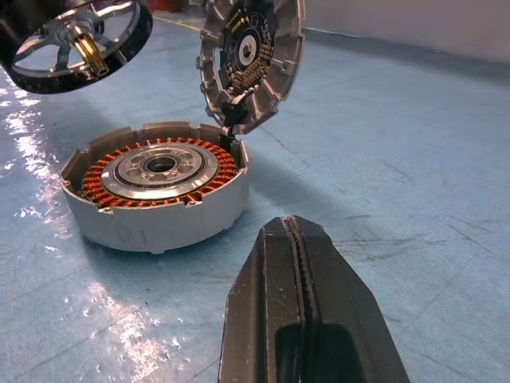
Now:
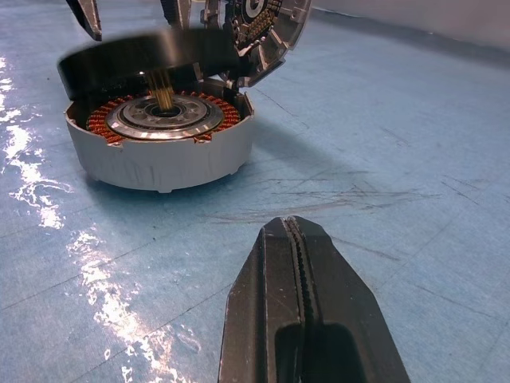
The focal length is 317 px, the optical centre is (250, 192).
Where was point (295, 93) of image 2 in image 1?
[296, 128]
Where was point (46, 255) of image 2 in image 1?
[37, 326]
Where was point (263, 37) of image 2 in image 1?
[256, 86]
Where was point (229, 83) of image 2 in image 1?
[225, 130]
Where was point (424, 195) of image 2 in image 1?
[429, 241]
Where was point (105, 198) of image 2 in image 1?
[100, 257]
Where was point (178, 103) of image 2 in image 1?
[174, 154]
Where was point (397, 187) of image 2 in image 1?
[400, 232]
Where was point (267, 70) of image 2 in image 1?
[261, 119]
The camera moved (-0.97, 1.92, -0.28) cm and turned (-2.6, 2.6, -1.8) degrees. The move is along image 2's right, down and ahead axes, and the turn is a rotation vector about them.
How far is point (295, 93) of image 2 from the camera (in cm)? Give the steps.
In image 1: (296, 128)
Lens distortion: small
Corrected for the turn = (296, 128) rotated by (2.6, -2.6, 1.8) degrees = (284, 115)
Parallax in y = 115 − 93 = 22 px
Pixels from centre = 115 − 192 = -77 px
Depth = (focal length × move down − pixels from centre × move ahead) ÷ parallax = (317 × 1.92 − (-77) × (-0.28)) ÷ 22 = (608.64 − 21.56) ÷ 22 = 587.08 ÷ 22 = 26.7 cm
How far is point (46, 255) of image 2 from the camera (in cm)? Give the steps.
In image 1: (37, 326)
Lens distortion: small
Corrected for the turn = (37, 326) rotated by (2.6, -2.6, 1.8) degrees = (16, 306)
Parallax in y = 306 − 255 = 51 px
Pixels from centre = 306 − 192 = 114 px
Depth = (focal length × move down − pixels from centre × move ahead) ÷ parallax = (317 × 1.92 − 114 × (-0.28)) ÷ 51 = (608.64 − (-31.92)) ÷ 51 = 640.56 ÷ 51 = 12.6 cm
